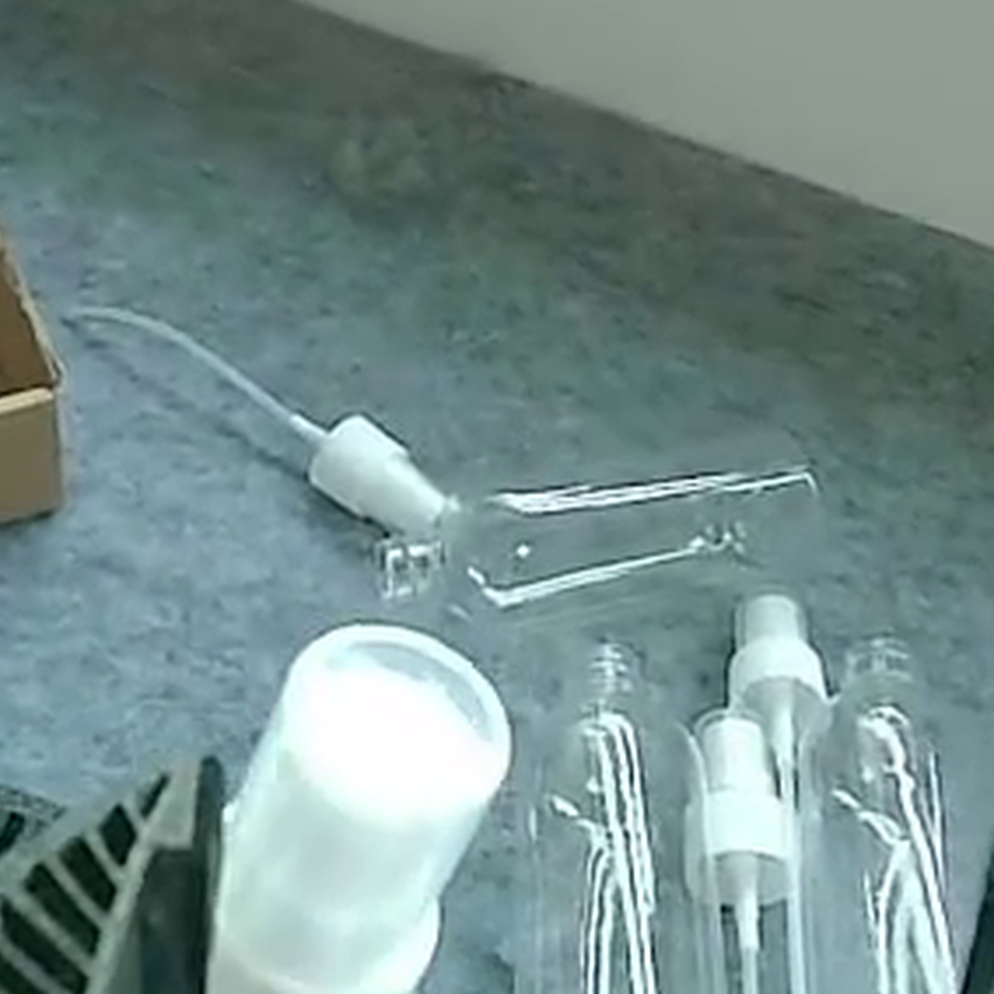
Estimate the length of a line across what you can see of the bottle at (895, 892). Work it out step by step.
True span ≈ 3.0 cm
Endpoints: (814, 897), (947, 889)
Span in the image = sqrt((947 - 814)^2 + (897 - 889)^2) = 133 px
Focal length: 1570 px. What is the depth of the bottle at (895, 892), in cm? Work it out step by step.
Depth = focal length * true span / span in the image = 1570 * 3.0 / 133 = 35.4 cm
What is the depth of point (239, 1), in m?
0.608
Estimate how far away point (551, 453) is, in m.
0.445
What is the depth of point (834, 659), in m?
0.399
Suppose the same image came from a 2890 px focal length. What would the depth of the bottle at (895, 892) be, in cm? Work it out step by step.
Depth = focal length * true span / span in the image = 2890 * 3.0 / 133 = 65.2 cm
